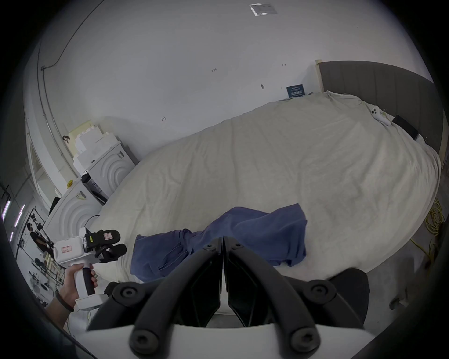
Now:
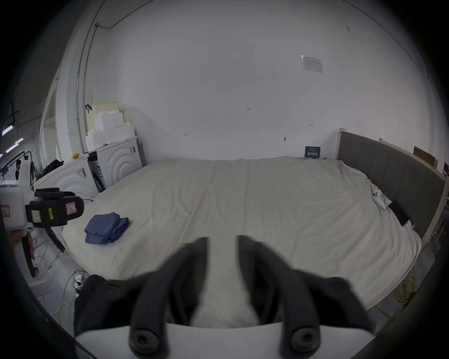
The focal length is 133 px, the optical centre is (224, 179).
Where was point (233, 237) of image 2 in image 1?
[226, 189]
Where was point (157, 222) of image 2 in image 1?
[153, 204]
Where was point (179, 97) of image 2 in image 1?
[144, 87]
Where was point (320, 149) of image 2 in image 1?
[302, 86]
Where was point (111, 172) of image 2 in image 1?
[107, 183]
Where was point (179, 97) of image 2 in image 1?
[143, 87]
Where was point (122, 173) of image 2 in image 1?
[118, 180]
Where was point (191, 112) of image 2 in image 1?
[160, 95]
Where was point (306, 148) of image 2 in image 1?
[288, 88]
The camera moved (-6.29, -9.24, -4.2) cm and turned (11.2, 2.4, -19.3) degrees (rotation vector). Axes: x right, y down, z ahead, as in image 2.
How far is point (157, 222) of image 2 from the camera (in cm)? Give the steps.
Same point in image 1: (153, 204)
Lens distortion: too large to triangulate
Estimated depth ≈ 49.6 cm
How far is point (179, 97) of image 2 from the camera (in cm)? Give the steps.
Same point in image 1: (143, 87)
Lens distortion: too large to triangulate
Estimated depth ≈ 112.9 cm
